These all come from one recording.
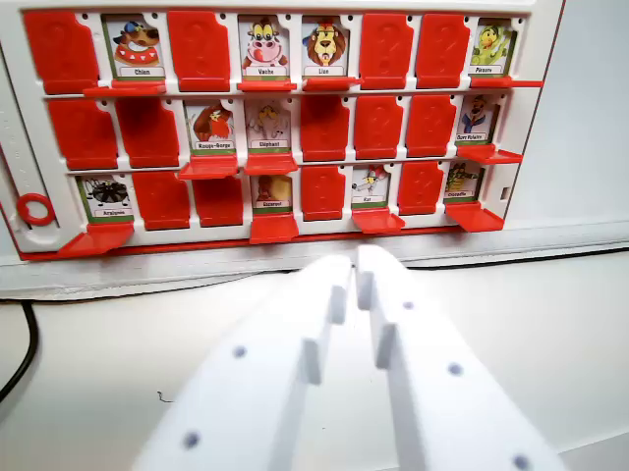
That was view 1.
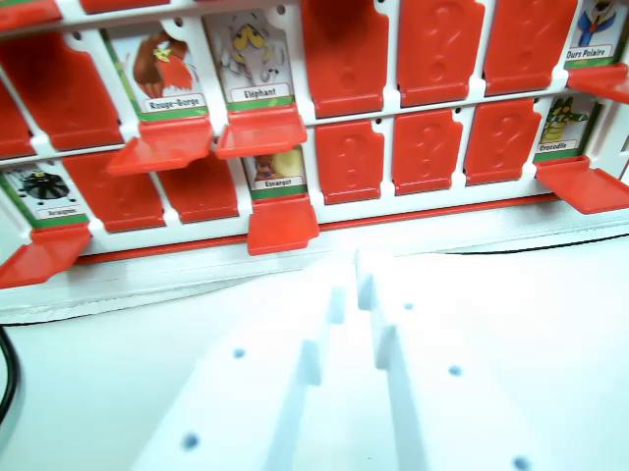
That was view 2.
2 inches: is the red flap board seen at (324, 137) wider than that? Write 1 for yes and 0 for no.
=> 0
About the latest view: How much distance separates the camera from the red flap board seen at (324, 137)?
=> about 5.3 inches
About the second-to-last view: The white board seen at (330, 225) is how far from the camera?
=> about 8.8 inches
